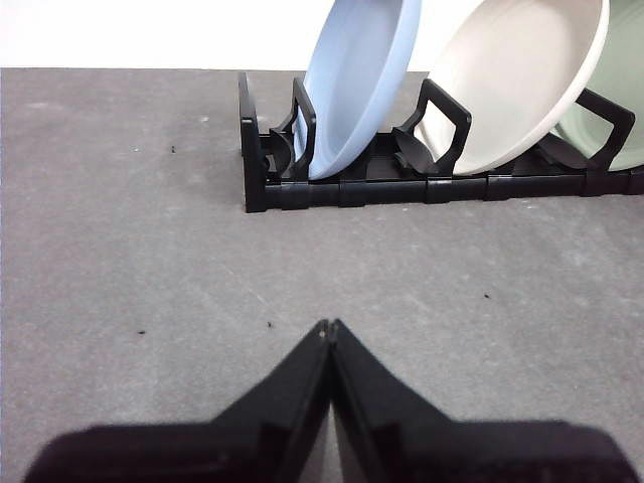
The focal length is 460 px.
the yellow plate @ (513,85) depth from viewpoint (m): 0.42
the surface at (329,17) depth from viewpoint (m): 0.44
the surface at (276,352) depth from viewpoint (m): 0.26
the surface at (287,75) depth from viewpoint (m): 0.68
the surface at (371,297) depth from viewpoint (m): 0.30
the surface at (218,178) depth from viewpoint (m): 0.42
